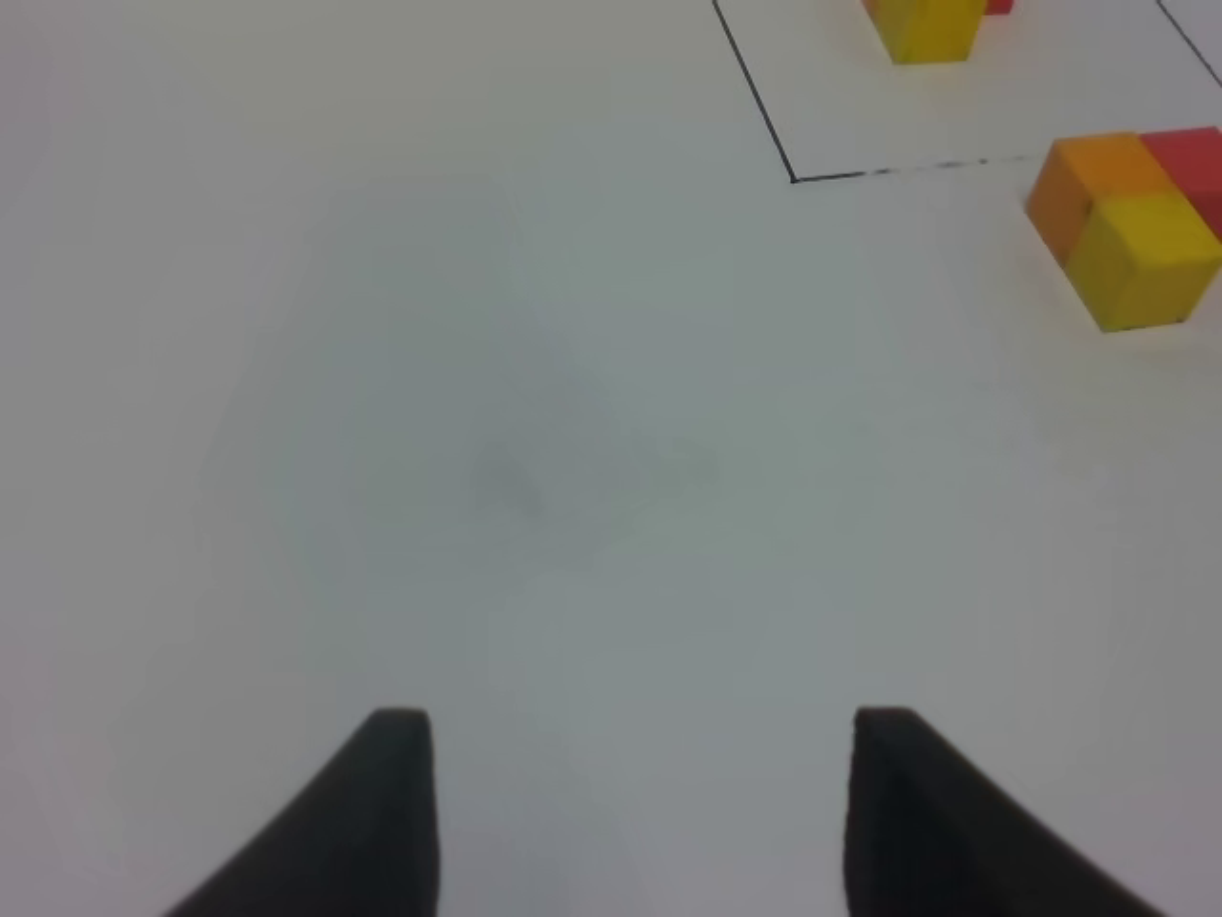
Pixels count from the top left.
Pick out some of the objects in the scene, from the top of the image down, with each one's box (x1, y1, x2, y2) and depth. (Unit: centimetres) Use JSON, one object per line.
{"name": "orange block", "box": [1027, 132, 1176, 266], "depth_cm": 50.5}
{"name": "yellow block", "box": [1065, 193, 1222, 331], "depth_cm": 47.2}

